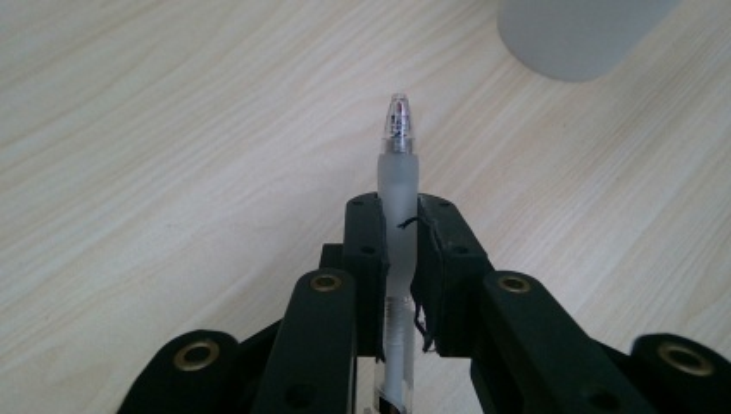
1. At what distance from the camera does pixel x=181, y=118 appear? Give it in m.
0.21 m
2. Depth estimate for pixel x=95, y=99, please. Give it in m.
0.21 m
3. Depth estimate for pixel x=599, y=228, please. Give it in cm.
19 cm
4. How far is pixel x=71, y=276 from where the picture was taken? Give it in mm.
176 mm
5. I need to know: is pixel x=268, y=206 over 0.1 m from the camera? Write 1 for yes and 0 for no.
1
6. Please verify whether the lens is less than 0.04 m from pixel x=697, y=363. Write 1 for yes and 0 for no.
0
